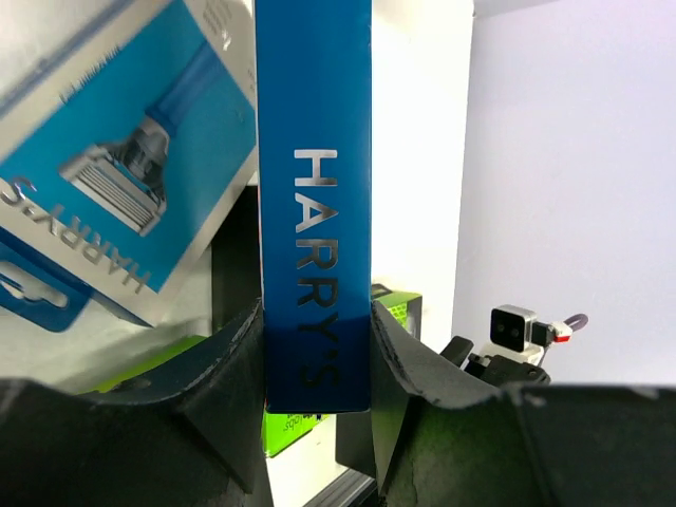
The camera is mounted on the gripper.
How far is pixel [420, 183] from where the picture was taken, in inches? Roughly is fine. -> 24 in
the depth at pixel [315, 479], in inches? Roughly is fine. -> 17 in
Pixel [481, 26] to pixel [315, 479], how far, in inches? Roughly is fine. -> 33 in
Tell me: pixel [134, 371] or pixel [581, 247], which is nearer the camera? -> pixel [134, 371]
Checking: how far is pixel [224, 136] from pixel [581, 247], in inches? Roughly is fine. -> 26 in
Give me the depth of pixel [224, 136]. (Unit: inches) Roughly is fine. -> 10 in
